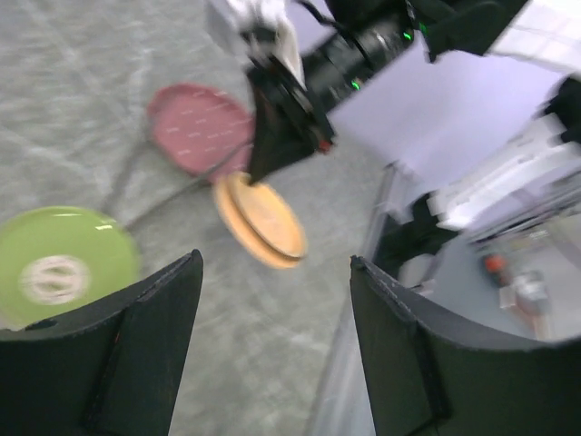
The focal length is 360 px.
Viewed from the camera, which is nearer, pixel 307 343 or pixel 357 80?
pixel 357 80

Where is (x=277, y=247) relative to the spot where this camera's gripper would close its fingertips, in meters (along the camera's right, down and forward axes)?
(-0.005, 0.007, 0.175)

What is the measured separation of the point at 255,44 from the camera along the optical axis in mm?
250

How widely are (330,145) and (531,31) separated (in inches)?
7.54

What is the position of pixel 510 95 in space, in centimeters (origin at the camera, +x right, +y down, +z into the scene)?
(44.7, -25.1, 70.9)

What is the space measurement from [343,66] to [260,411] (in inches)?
14.71

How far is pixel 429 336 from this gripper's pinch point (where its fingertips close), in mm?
86

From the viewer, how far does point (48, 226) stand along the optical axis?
30.9 centimetres

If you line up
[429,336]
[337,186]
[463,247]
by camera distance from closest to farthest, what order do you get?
[429,336] < [337,186] < [463,247]

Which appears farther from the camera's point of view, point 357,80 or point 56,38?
point 56,38

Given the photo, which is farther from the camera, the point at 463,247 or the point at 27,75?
the point at 463,247

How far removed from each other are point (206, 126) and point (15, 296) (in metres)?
0.37

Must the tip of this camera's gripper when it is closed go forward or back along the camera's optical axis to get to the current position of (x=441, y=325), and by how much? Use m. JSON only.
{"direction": "back", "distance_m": 0.071}

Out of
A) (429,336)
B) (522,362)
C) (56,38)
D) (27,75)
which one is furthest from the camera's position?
(56,38)

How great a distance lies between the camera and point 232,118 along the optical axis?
613 mm

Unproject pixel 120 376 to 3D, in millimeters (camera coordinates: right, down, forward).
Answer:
(-38, 36, 80)

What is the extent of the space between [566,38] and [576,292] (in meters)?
0.88

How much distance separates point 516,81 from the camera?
69.0 centimetres

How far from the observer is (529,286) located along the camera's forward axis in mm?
956

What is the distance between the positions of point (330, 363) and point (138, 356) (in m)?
0.45

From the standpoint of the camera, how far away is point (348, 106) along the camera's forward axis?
828mm

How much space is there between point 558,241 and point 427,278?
0.44 meters

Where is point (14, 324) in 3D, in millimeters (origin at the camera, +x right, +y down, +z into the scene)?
(-205, 78, 262)

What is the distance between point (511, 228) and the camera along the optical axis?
867 mm

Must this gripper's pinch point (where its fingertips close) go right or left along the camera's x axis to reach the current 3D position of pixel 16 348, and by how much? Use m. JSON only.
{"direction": "left", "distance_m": 0.033}

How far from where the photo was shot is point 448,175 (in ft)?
2.83

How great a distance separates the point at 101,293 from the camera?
31.0 centimetres
